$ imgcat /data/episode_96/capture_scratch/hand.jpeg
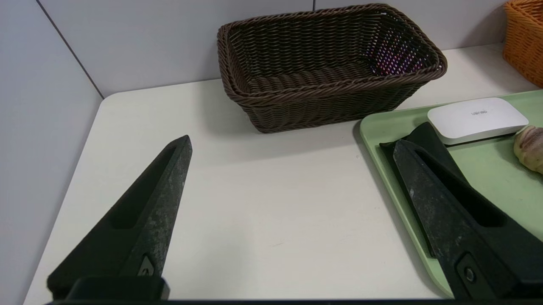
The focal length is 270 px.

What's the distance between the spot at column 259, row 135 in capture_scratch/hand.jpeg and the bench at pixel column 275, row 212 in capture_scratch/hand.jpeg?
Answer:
133mm
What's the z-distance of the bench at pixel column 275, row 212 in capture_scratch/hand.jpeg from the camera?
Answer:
340mm
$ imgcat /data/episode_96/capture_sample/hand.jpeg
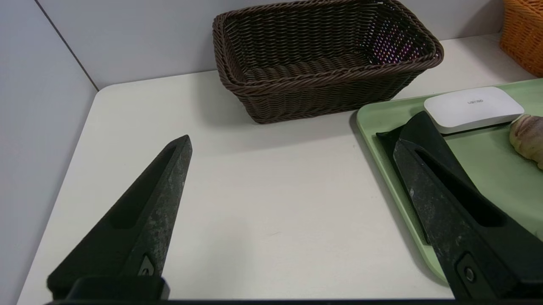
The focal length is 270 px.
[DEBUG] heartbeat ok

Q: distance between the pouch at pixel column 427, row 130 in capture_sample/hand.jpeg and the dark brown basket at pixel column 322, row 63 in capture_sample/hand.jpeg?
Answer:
228mm
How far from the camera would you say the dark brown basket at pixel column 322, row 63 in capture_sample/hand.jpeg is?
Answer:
495mm
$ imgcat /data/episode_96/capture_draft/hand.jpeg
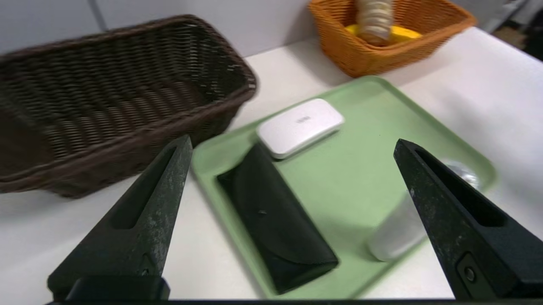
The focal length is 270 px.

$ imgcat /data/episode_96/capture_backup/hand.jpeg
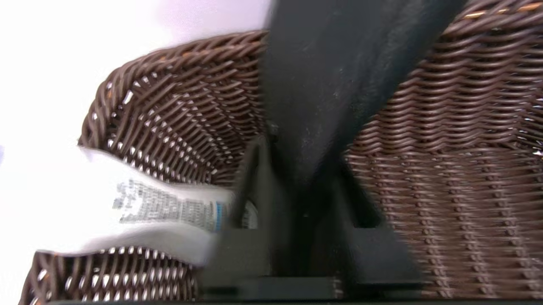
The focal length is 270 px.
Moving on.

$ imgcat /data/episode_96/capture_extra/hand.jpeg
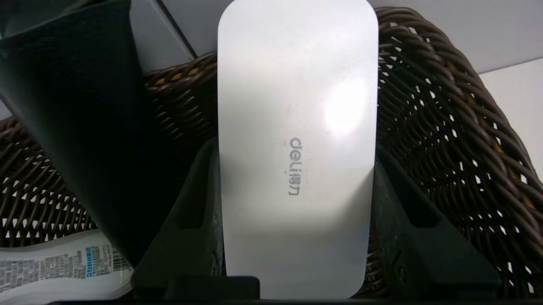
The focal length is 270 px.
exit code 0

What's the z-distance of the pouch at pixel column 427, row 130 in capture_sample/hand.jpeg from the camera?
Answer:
346mm
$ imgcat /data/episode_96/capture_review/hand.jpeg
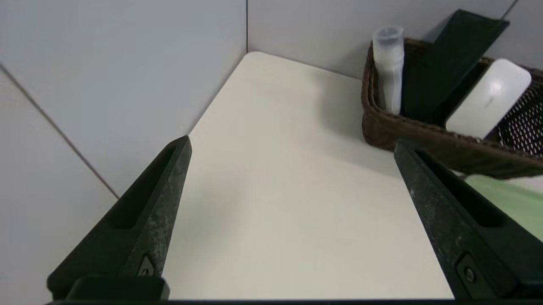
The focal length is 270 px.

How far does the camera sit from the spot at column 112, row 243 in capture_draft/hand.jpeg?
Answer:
67mm
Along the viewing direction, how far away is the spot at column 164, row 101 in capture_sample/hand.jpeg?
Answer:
473mm
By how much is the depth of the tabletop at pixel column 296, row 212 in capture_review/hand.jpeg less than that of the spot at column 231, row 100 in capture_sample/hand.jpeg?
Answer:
88mm
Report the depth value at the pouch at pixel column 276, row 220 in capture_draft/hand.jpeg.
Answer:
298mm
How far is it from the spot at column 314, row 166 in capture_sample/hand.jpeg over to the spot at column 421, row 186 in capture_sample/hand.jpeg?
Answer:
272mm
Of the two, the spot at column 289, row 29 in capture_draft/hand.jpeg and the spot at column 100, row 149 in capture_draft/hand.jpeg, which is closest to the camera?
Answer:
the spot at column 100, row 149 in capture_draft/hand.jpeg
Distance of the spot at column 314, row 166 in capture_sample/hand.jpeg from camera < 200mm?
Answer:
no
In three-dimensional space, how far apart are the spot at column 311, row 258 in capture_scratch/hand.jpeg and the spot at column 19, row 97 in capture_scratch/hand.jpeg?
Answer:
393mm
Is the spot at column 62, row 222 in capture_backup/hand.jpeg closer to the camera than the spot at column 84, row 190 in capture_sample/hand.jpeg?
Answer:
yes
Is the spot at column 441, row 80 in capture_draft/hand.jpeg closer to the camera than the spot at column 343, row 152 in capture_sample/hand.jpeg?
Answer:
no
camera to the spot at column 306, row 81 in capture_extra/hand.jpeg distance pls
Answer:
107mm
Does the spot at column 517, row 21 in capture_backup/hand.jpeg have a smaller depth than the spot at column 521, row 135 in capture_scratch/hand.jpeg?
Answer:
yes
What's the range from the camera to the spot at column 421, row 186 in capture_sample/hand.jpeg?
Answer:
99mm
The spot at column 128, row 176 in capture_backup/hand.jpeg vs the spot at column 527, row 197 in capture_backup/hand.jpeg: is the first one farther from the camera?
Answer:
no
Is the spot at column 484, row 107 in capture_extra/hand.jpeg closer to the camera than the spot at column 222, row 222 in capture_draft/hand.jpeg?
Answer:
yes
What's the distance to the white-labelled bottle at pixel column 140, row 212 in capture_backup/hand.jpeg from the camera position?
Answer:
115mm
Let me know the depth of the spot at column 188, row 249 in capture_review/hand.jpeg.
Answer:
339mm
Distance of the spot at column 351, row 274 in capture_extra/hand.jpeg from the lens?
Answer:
119mm
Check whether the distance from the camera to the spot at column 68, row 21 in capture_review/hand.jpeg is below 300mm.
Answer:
yes
